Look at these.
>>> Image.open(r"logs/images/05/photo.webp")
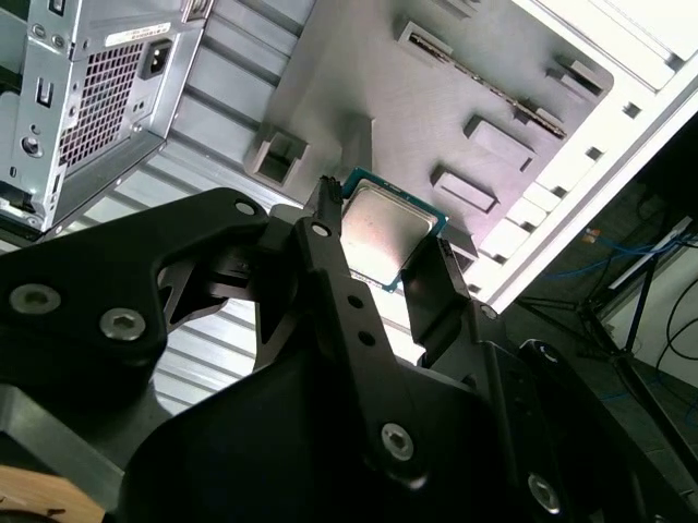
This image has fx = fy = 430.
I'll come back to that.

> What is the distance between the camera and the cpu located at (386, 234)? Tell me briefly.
Looks like 15.2 centimetres.
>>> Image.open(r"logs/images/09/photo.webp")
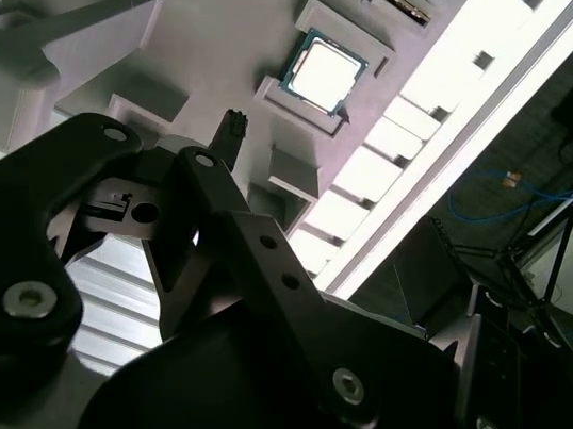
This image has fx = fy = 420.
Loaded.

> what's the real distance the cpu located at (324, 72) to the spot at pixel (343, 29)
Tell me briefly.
About 2.5 centimetres, straight-line.
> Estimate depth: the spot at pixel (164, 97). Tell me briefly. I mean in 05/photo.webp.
Roughly 32.7 centimetres.
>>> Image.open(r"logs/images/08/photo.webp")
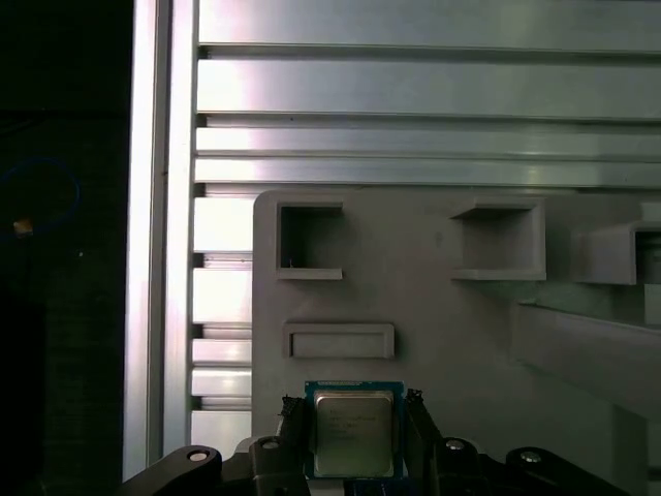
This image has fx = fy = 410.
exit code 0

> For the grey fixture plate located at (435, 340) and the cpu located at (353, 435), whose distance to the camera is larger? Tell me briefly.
Probably the grey fixture plate.
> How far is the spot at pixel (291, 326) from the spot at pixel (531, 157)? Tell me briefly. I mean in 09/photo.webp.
About 135.5 centimetres, straight-line.
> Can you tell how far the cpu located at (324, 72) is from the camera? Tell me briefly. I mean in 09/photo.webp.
It's 23.4 centimetres away.
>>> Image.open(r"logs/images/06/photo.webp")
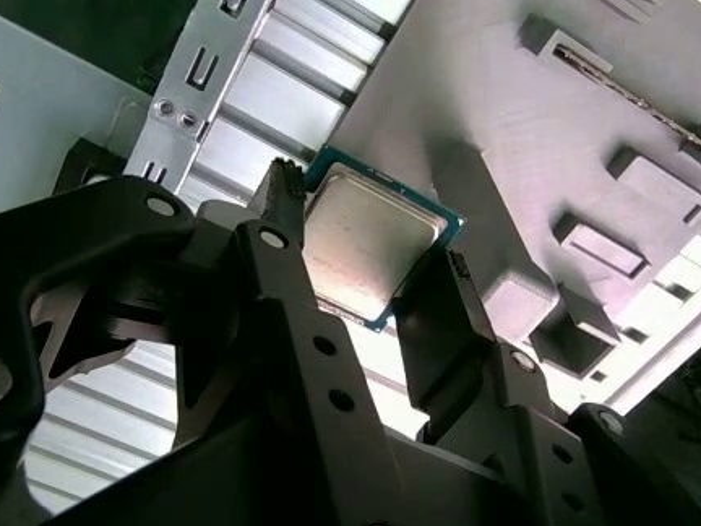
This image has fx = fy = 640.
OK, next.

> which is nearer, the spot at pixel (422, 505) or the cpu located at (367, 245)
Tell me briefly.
The spot at pixel (422, 505), by the look of it.
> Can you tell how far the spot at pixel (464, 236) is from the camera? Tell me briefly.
Roughly 29.2 centimetres.
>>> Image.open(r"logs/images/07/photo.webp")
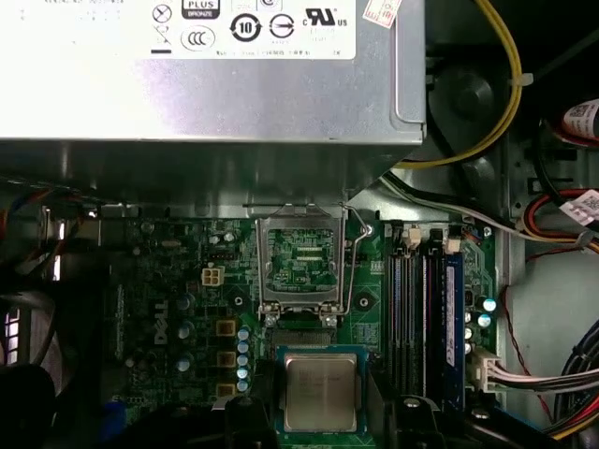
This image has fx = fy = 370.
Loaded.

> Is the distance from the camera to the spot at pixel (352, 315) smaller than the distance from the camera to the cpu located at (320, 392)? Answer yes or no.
No
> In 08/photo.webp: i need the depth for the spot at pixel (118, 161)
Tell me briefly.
108.1 centimetres or so.
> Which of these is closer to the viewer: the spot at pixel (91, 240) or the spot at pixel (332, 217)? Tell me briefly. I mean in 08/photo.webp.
The spot at pixel (332, 217) is nearer the lens.
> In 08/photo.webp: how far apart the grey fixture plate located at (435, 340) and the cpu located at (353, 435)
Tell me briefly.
It's about 9.2 centimetres.
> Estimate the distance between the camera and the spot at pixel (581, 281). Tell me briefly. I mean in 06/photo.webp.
Depth: 40.9 centimetres.
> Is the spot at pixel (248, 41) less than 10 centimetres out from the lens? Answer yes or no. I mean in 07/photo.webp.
Yes
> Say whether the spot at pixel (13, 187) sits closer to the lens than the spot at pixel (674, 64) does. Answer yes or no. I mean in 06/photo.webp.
Yes
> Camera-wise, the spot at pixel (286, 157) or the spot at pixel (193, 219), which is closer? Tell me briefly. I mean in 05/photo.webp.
It looks like the spot at pixel (193, 219) is nearer.
